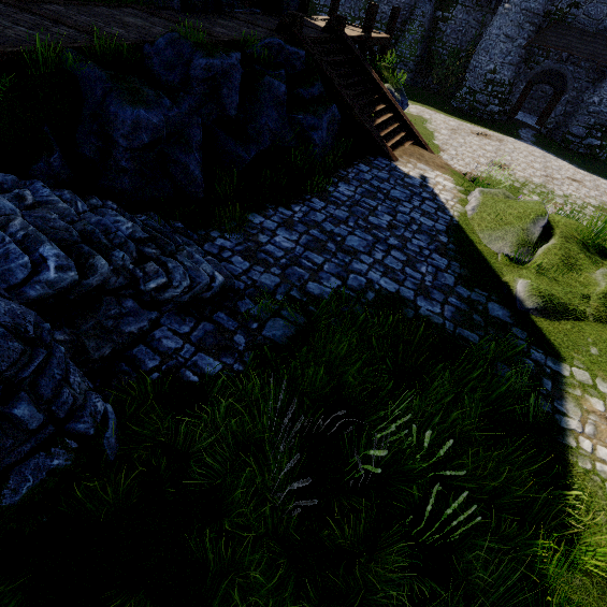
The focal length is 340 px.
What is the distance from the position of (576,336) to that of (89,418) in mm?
6967

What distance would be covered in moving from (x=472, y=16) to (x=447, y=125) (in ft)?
43.6

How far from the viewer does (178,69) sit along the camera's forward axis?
5.59 meters

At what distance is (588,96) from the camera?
2431 centimetres

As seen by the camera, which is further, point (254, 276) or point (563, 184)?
point (563, 184)

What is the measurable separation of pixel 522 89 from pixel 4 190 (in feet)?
113

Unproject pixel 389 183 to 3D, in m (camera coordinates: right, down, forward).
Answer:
(2.21, -3.11, 8.84)

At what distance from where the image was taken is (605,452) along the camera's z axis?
426 cm

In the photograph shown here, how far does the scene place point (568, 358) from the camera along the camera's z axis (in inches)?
211

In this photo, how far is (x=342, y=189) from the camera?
805cm

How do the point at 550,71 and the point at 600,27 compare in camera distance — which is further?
the point at 550,71

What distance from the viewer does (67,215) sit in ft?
12.5

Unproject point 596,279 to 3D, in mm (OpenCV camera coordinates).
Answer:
(5853, -475, 6892)

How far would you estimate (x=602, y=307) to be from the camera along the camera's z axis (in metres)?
6.31

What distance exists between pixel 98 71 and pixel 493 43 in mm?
30109

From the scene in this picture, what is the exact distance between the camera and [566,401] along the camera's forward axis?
4751mm

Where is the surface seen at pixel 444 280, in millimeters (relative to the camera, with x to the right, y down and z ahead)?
(2569, -415, 6297)

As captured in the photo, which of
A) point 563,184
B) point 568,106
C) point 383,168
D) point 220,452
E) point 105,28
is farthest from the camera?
point 568,106

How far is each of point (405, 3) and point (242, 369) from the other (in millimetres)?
37209

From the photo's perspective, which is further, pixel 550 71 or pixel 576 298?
pixel 550 71

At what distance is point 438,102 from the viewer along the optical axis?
27.8m

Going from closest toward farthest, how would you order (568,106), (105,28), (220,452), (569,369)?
(220,452) < (569,369) < (105,28) < (568,106)

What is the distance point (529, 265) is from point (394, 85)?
10162 mm
